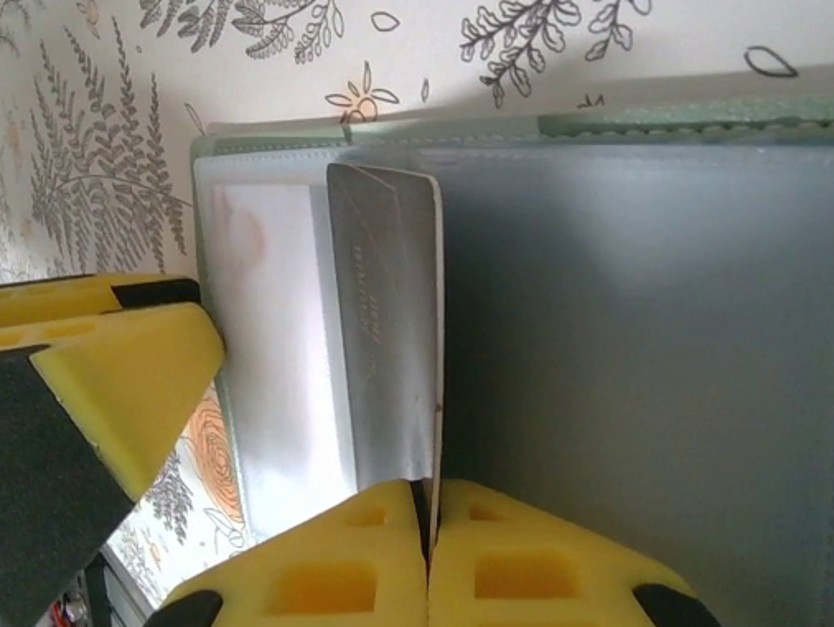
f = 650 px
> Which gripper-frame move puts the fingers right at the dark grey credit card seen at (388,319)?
0.6 centimeters to the left; 2.4 centimeters up; 1.4 centimeters forward
